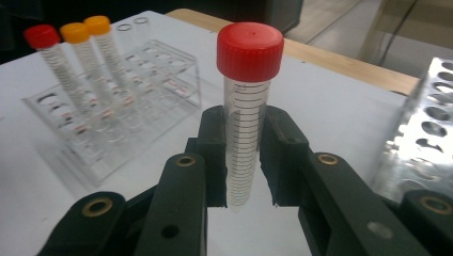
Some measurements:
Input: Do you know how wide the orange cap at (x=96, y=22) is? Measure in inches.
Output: Close to 0.8 in.
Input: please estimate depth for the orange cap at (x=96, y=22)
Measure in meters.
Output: It's about 0.213 m away.
